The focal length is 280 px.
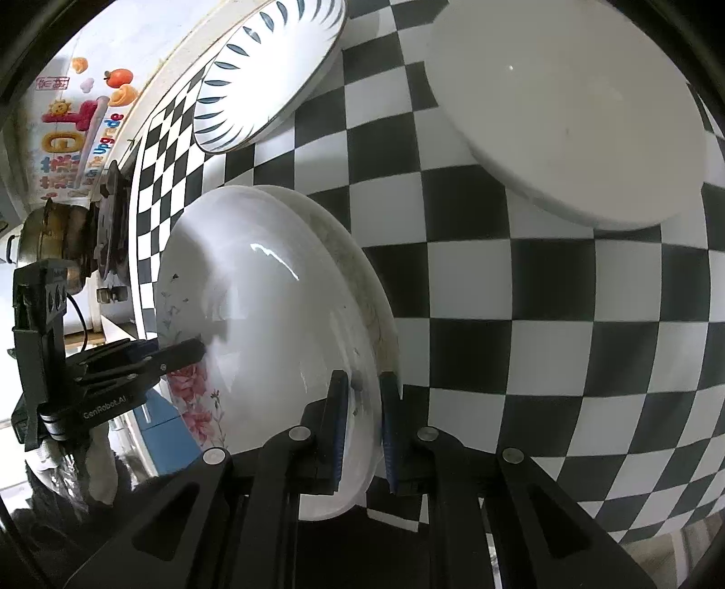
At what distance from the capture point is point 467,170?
116mm

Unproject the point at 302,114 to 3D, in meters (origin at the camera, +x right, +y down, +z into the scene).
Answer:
(-0.040, -0.133, 0.157)

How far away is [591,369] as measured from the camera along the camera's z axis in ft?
0.32

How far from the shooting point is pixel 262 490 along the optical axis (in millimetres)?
53

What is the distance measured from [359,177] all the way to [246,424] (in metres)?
0.17

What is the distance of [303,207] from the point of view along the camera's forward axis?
0.11 meters

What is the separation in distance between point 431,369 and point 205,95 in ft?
1.01

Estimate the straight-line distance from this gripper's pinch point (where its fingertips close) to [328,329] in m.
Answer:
0.03

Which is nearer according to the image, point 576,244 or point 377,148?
point 576,244

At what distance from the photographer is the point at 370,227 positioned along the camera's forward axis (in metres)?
0.15

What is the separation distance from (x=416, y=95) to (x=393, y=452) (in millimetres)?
165

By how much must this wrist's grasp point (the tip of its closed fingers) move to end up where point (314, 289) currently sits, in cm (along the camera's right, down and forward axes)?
(-2.3, -4.5, 0.2)

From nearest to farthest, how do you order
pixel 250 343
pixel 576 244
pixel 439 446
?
pixel 439 446
pixel 576 244
pixel 250 343

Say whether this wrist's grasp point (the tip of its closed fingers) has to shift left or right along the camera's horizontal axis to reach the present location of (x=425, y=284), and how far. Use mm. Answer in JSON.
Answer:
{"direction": "right", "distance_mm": 31}

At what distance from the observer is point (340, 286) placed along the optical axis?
0.10m

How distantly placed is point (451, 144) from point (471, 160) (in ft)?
0.04

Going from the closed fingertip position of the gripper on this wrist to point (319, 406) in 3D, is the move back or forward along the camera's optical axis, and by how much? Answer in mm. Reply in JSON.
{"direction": "back", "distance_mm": 38}

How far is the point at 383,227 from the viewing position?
143mm

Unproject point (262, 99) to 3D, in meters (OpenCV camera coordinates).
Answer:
(-0.081, -0.173, 0.174)

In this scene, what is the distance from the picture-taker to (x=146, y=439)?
830 mm

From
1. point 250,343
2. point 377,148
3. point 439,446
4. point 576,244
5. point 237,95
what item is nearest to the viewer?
point 439,446

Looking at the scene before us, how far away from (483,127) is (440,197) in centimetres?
6.1

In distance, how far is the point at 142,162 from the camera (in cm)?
31.1

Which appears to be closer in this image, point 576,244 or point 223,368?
point 576,244

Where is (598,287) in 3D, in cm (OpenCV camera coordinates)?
(10.9, -0.9, 9.3)

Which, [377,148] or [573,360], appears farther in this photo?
[377,148]

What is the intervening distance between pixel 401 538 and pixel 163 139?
1.836ft
